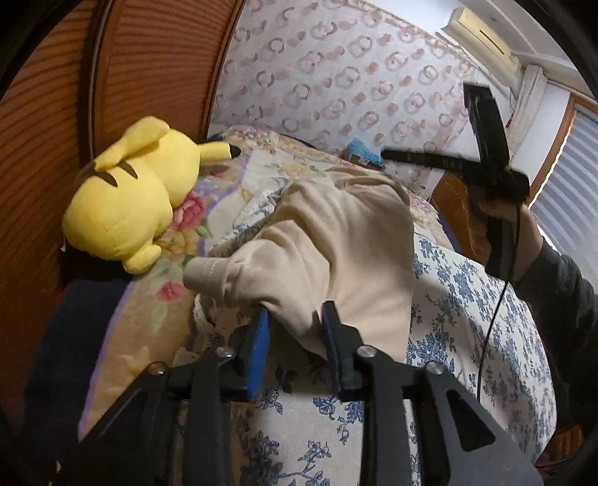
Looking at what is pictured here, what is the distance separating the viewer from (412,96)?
145.5 centimetres

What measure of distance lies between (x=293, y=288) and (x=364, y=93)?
78.17 inches

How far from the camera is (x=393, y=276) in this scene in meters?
0.184

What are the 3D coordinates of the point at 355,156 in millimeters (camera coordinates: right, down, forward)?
(483, -755, 1737)

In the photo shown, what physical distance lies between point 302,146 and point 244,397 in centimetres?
130.7

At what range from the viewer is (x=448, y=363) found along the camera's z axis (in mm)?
184

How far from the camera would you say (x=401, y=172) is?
6.248 ft

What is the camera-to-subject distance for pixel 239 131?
1.050 metres

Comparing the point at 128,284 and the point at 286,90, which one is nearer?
the point at 128,284

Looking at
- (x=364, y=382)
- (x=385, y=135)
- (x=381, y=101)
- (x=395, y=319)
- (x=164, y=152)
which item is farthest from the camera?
(x=385, y=135)

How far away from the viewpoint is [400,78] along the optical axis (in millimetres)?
1372

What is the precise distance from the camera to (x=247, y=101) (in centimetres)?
160.6

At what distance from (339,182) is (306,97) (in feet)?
5.693

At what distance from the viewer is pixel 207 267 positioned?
0.381ft

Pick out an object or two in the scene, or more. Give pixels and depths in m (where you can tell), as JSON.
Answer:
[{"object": "blue-flowered sheet", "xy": [467, 318], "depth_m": 0.246}, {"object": "beige small garment", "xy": [336, 232]}, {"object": "black cable", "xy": [494, 316]}]

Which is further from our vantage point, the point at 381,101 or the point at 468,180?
the point at 381,101

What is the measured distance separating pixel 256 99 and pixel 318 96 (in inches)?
20.07

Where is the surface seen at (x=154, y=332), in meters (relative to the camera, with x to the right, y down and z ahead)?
(-0.249, 0.146, 0.325)
